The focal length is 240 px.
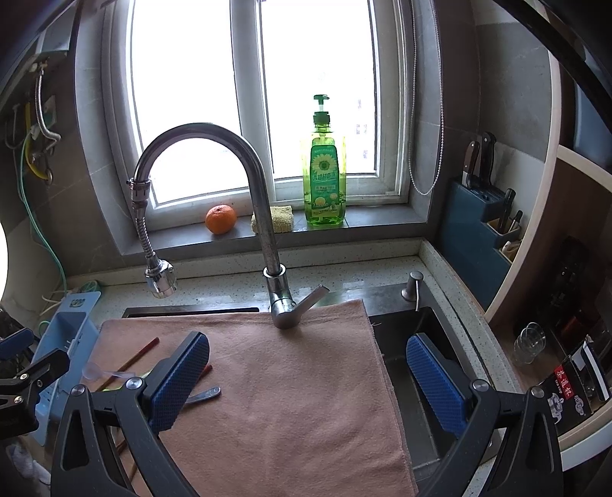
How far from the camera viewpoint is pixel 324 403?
10.24 inches

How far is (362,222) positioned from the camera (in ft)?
1.728

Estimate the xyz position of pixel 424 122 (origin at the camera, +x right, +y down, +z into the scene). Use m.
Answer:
(0.272, -0.334, 0.427)

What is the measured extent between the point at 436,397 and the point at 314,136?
0.449m

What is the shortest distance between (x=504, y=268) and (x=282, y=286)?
15.52 inches

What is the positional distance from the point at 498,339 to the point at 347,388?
285 millimetres

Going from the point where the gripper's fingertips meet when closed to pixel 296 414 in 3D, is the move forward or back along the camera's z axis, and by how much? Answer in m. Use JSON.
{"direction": "forward", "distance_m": 0.119}

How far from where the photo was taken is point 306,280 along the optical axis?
20.09 inches

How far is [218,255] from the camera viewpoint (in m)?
0.521

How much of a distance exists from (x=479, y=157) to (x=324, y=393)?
52.0 cm

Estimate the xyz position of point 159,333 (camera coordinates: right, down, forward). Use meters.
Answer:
(-0.267, 0.123, 0.355)

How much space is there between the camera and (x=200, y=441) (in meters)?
0.214

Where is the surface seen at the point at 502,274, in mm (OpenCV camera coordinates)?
(346, 14, 313)

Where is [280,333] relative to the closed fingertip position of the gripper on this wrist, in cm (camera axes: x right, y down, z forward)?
(-4.3, 6.6, 22.3)

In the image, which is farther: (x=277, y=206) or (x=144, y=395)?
(x=277, y=206)

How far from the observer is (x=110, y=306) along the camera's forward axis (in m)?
0.461

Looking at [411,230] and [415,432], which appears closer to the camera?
[415,432]

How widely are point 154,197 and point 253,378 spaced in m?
0.564

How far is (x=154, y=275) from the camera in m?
0.311

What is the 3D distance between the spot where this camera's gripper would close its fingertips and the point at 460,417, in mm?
91

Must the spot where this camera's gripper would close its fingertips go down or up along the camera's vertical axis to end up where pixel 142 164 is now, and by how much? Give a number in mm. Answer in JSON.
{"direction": "up", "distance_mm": 163}

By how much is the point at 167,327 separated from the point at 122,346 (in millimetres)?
110

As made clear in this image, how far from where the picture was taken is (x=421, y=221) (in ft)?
1.713

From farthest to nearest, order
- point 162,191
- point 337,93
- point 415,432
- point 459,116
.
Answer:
point 162,191, point 337,93, point 459,116, point 415,432

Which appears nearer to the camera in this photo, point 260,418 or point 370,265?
point 260,418

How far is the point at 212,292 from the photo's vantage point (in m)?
0.497

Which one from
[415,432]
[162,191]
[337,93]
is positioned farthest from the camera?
[162,191]
